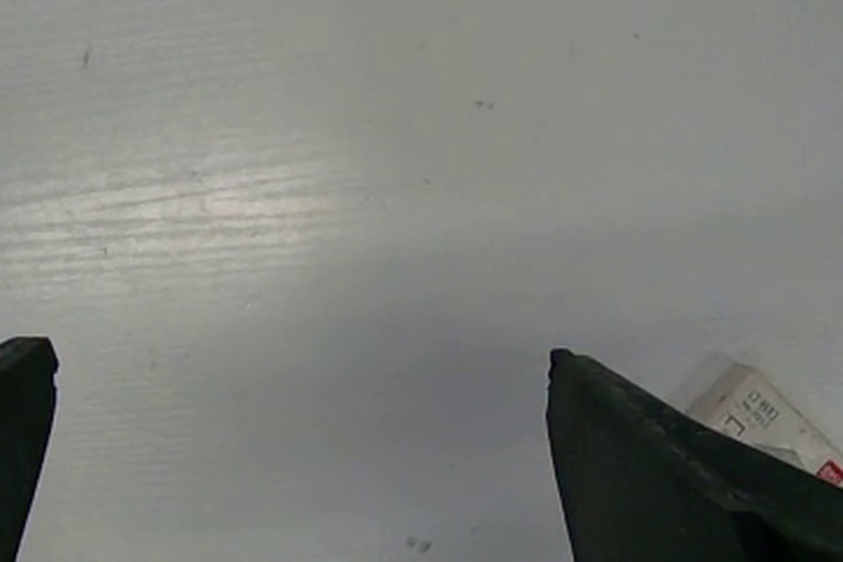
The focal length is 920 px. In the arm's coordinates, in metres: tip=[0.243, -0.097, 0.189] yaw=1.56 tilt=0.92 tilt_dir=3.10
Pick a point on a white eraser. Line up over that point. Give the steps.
White eraser: pixel (776, 419)
Spot straight below the gripper: (298, 328)
Error right in the picture ≈ 0.166 m
Error up in the picture ≈ -0.030 m
Picture right, in the arm's axes = (cos(yaw), sin(yaw)) = (cos(1.56), sin(1.56)) = (0.011, 1.000)
Picture up, in the arm's axes = (-sin(yaw), cos(yaw)) = (-1.000, 0.011)
Move = error right × picture right + error up × picture up = 0.166 × (0.011, 1.000) + (-0.030) × (-1.000, 0.011) = (0.032, 0.166) m
Goal = tip + move = (0.243, -0.097) + (0.032, 0.166) = (0.275, 0.069) m
Length of the move = √(0.032² + 0.166²) = 0.169 m
Lined up before moving (within 0.02 m)? 0.169 ≥ 0.02, so no
